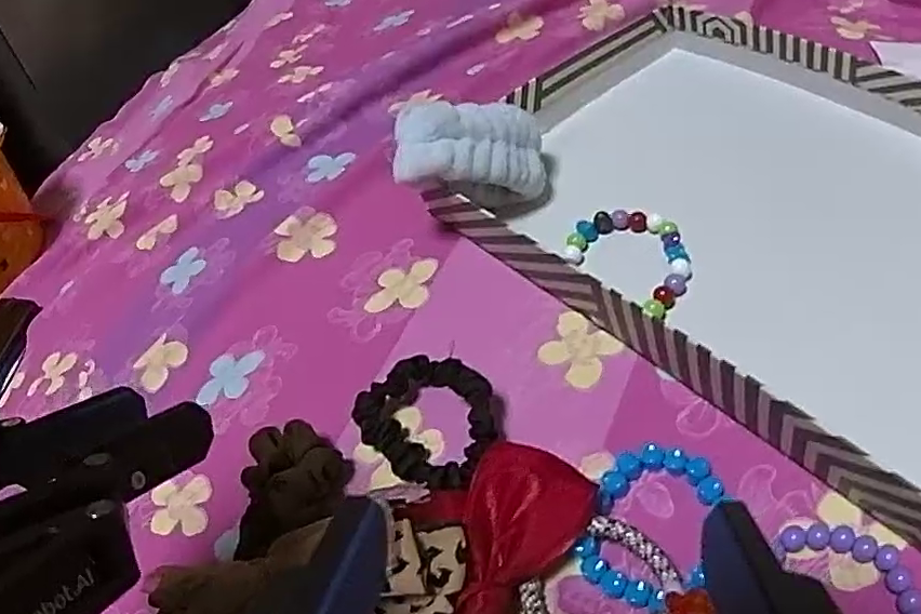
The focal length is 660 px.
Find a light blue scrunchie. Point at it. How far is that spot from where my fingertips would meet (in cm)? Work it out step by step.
Where the fingertips would meet: at (542, 524), depth ≈ 12.9 cm
Light blue scrunchie: at (471, 149), depth ≈ 32.1 cm
Ahead = object depth - fingertip depth = 32.1 - 12.9 = 19.2 cm
Right of the fingertips ≈ -3.4 cm
Down from the fingertips ≈ -13.3 cm
Total distance = √(ahead² + right² + down²) = √(19.2² + (-3.4)² + (-13.3)²) = 23.6 cm
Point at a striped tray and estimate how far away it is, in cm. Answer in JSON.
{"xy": [677, 349], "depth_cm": 24.7}
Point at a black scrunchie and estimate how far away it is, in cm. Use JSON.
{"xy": [428, 419], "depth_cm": 28.8}
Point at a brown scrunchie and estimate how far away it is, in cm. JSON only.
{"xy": [293, 468], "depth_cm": 25.8}
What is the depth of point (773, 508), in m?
0.23
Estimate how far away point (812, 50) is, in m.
0.35
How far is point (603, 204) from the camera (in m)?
0.35
